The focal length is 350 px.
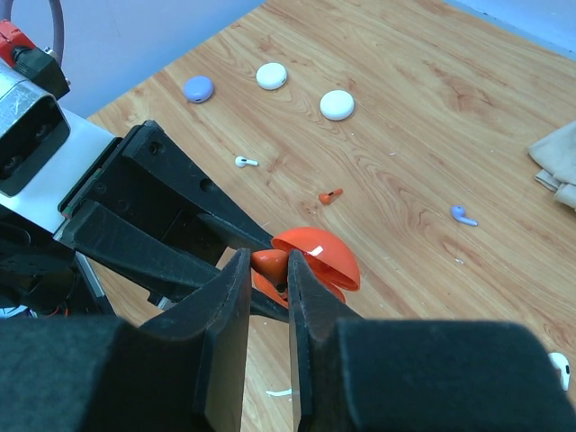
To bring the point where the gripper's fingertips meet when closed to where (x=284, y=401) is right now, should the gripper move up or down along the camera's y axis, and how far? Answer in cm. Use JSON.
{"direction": "down", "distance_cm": 17.4}

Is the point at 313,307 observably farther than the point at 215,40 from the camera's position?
No

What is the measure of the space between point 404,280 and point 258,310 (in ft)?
0.85

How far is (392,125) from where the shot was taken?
49.7cm

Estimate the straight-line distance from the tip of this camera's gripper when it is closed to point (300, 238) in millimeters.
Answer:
21

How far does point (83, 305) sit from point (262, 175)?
0.28m

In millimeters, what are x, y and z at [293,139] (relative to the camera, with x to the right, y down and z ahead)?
(13, -109, 514)

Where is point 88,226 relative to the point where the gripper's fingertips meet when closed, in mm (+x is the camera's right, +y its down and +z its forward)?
(-83, -14, 9)

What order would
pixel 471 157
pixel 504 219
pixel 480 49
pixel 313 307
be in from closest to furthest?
pixel 313 307, pixel 504 219, pixel 471 157, pixel 480 49

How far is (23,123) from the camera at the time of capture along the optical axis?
0.13m

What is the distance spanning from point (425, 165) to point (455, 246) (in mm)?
116

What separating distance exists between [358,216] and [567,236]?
23.1cm

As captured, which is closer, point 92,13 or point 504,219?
point 504,219

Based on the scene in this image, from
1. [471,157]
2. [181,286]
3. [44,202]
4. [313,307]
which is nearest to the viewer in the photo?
[313,307]

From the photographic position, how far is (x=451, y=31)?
1.854 feet

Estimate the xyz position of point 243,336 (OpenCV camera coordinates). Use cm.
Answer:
(-1.2, 3.5, 10.1)

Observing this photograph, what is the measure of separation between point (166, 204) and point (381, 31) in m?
0.55

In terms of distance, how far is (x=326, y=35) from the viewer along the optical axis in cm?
60.9

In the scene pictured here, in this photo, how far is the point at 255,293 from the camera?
0.596 feet

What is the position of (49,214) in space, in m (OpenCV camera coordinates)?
(-0.114, 0.000, 0.167)

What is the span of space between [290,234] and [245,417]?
280 millimetres

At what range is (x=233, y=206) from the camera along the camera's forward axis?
0.19 m

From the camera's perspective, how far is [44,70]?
139 mm

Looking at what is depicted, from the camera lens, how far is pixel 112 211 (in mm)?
165

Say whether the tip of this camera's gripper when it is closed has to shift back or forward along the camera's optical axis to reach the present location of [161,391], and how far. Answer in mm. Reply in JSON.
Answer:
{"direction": "back", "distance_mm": 104}

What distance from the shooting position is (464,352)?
0.106 ft

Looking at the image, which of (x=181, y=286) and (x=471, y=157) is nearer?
(x=181, y=286)
